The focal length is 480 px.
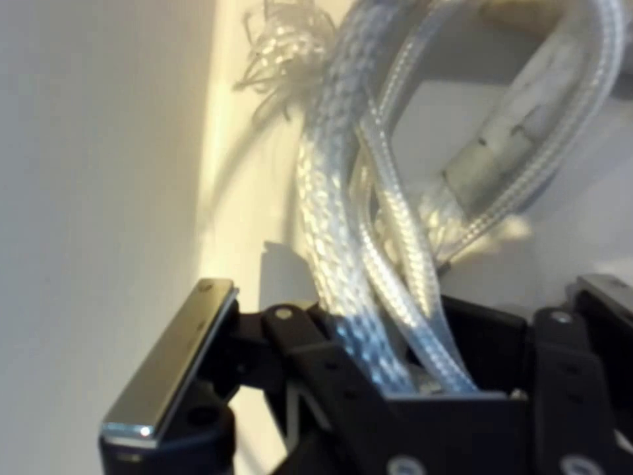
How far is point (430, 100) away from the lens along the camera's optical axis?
154 millimetres

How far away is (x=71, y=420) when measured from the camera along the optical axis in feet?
0.528

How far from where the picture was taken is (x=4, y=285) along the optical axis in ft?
0.412

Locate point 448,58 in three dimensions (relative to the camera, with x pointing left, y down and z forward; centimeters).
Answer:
(-4.0, -5.5, 15.1)

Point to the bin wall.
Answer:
[36, 198]

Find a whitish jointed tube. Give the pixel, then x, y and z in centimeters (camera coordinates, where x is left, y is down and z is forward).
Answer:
[490,158], at (-5.0, -2.2, 14.1)

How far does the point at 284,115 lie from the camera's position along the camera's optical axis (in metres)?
0.170

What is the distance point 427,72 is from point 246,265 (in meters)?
0.093

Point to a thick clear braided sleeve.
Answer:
(326, 192)

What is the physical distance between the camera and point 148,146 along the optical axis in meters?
0.161

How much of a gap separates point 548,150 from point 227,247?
0.374ft

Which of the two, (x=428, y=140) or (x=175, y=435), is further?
(x=428, y=140)

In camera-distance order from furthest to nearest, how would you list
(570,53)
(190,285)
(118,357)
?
1. (190,285)
2. (118,357)
3. (570,53)

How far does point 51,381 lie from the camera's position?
14.9 cm

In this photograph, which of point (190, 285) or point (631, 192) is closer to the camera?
point (631, 192)

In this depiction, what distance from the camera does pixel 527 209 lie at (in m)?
0.149

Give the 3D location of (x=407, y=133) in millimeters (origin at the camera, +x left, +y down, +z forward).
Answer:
(-29, -34, 158)

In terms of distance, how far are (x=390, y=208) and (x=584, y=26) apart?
66mm

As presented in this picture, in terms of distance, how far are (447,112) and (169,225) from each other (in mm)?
106

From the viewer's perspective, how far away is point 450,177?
5.84 inches
